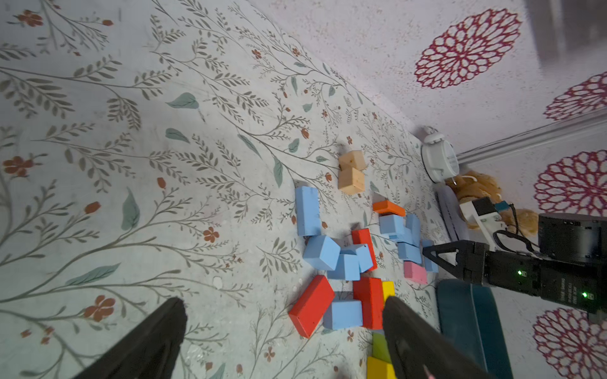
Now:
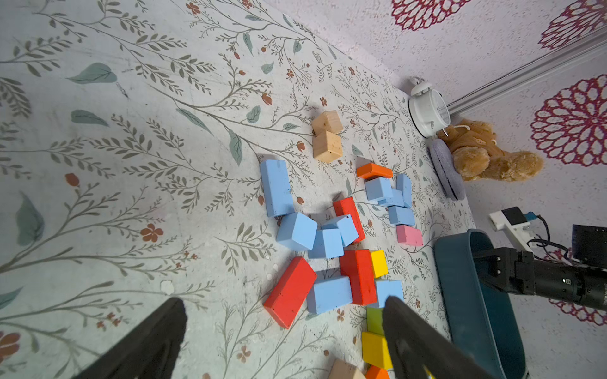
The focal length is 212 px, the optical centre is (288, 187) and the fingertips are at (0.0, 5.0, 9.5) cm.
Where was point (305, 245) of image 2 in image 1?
[329, 266]
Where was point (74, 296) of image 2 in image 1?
[153, 277]
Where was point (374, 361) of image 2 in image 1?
out of view
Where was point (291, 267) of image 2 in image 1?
[315, 284]
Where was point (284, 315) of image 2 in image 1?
[305, 325]
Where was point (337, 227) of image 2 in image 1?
[356, 253]
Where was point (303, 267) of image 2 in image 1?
[324, 285]
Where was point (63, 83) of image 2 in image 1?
[163, 106]
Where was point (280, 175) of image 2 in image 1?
[312, 200]
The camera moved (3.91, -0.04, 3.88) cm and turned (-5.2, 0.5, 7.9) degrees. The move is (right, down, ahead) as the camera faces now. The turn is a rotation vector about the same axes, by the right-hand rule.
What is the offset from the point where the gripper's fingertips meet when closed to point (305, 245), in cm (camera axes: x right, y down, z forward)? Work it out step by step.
In image 1: (329, 266)
Lens distortion: small
Without the rotation = (329, 266) rotated by (5.2, -0.5, -7.9) degrees = (335, 239)
Parallax in x = 335 − 305 = 30 px
Pixels from centre = 335 − 288 = 47 px
Depth = (focal length × move right − pixels from centre × move ahead) ÷ parallax = (212 × 3.91 − 47 × 3.88) ÷ 30 = (828.92 − 182.36) ÷ 30 = 646.56 ÷ 30 = 21.6 cm
Right of the camera ≈ 1.7 cm
Down from the camera ≈ 5.6 cm
Offset = (right, down, depth) − fingertips = (1.7, 5.6, 21.6) − (0.0, 5.0, 9.5) = (1.7, 0.6, 12.1) cm
Would the fingertips close on that exact spot? no
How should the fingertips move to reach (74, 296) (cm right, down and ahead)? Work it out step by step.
In image 1: (153, 277)
Lens distortion: small
Without the rotation = (153, 277) rotated by (5.2, -0.5, -7.9) degrees = (167, 273)
Parallax in x = 167 − 74 = 93 px
Pixels from centre = 167 − 288 = -121 px
Depth = (focal length × move right − pixels from centre × move ahead) ÷ parallax = (212 × 3.91 − (-121) × 3.88) ÷ 93 = (828.92 − (-469.48)) ÷ 93 = 1298.4 ÷ 93 = 14.0 cm
Right of the camera ≈ -14.1 cm
Down from the camera ≈ 6.8 cm
Offset = (right, down, depth) − fingertips = (-14.1, 6.8, 14.0) − (0.0, 5.0, 9.5) = (-14.1, 1.8, 4.5) cm
Would the fingertips close on that exact spot? no
